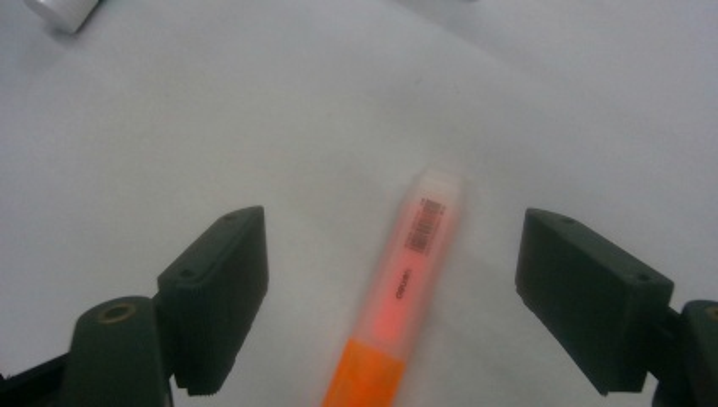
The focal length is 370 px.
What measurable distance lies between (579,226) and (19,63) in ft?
0.972

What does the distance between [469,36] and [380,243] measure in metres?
0.124

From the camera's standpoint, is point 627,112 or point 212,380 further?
point 627,112

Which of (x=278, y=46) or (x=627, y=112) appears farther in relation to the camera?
(x=278, y=46)

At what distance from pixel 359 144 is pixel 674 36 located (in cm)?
17.4

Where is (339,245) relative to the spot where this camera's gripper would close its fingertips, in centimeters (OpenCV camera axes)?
(-1.8, 1.3, 5.9)

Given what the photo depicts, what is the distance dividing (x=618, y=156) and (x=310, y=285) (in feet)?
0.517

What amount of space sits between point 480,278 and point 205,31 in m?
0.202

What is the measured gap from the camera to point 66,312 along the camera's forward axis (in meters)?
0.171

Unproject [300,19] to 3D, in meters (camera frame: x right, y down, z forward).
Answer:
(-0.033, -0.106, 0.211)

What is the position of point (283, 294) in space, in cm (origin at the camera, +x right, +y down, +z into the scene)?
(-3.4, 4.1, 16.6)

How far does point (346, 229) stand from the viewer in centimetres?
17.3

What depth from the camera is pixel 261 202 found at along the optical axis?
0.180 m

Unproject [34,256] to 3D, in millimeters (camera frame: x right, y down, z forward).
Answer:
(-159, 26, 180)

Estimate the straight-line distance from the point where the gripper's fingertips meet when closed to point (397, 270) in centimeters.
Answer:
4.4

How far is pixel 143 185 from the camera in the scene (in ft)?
0.614

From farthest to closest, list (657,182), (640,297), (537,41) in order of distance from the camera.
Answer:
(537,41) > (657,182) > (640,297)

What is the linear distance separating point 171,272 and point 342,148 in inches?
5.04

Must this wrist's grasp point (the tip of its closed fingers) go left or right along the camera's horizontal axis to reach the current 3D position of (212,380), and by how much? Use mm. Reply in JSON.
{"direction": "left", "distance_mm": 36}

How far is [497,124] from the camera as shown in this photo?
7.23 inches

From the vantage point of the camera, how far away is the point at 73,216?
185 millimetres

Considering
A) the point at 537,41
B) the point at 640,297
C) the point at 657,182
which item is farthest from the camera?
the point at 537,41

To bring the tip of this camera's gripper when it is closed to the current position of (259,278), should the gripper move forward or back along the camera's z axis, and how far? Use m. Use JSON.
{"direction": "back", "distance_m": 0.021}

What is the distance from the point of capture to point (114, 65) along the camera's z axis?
21.1 centimetres

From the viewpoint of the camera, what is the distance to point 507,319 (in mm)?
157

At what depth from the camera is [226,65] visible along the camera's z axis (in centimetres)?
20.6

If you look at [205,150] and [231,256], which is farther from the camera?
[205,150]
